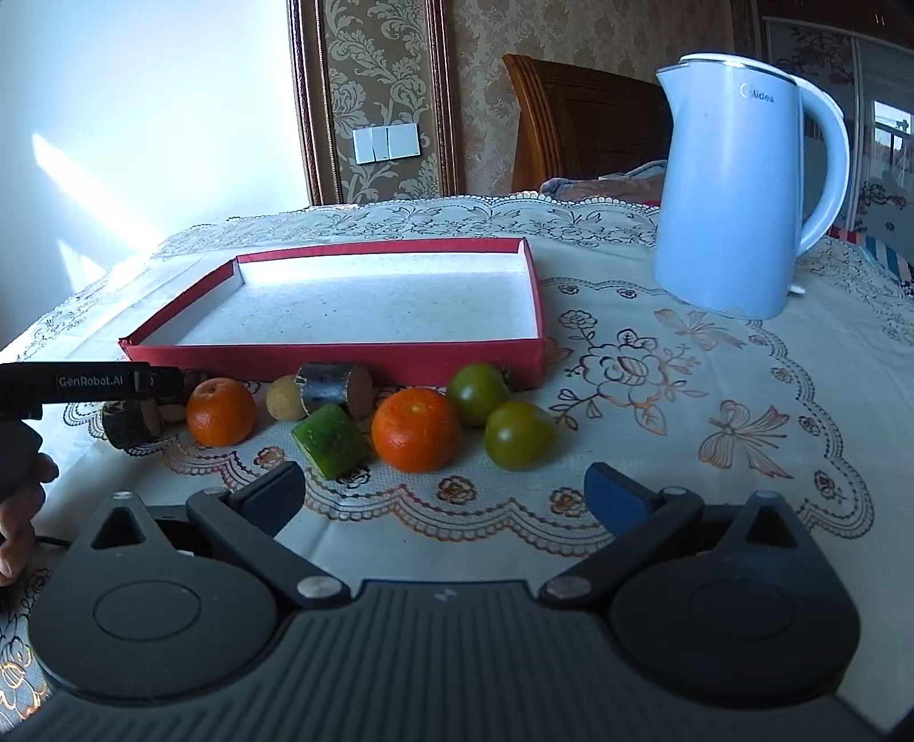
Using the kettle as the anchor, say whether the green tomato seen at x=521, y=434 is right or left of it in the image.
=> Left.
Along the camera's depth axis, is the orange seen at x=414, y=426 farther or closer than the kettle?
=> Closer.
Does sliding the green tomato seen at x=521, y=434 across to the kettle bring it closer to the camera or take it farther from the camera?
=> Farther.
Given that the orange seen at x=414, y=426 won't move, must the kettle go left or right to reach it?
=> Left.
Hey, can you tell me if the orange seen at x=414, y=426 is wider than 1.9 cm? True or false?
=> True.
